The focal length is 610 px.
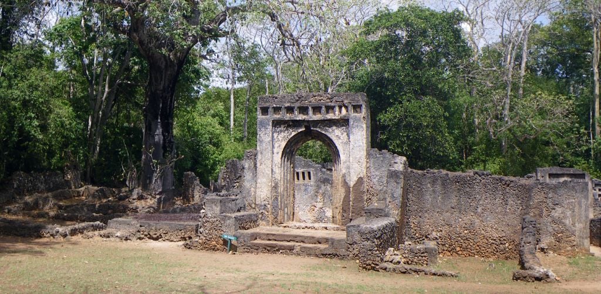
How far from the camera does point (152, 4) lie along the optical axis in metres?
23.0

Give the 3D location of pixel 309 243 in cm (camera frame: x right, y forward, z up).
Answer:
(23, 1522, -239)

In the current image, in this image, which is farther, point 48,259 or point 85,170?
point 85,170

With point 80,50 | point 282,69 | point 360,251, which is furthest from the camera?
point 282,69

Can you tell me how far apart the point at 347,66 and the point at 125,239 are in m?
16.6

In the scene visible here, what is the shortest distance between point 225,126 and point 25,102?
1990 centimetres

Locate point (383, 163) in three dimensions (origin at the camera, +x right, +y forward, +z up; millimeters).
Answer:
(2255, 16672, -454)

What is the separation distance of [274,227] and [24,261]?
679 cm

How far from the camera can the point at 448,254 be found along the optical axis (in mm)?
16578

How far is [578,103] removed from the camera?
34562mm

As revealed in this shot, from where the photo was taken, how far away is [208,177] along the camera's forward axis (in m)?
37.2

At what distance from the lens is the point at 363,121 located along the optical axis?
667 inches

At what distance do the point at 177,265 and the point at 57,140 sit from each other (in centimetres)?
1719

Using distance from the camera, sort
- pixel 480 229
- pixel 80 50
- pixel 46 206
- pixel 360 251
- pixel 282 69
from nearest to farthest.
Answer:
1. pixel 360 251
2. pixel 480 229
3. pixel 46 206
4. pixel 80 50
5. pixel 282 69

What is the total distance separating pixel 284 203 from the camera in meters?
17.8

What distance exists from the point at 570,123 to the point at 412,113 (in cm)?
1011

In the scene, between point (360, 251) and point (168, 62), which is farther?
point (168, 62)

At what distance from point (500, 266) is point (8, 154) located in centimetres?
2076

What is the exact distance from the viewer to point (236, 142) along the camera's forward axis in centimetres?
4122

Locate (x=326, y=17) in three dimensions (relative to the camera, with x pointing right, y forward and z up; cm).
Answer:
(114, 2673, 561)

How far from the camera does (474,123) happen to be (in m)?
33.7

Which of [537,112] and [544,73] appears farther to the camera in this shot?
[544,73]

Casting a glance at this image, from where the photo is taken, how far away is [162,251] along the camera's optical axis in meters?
15.2
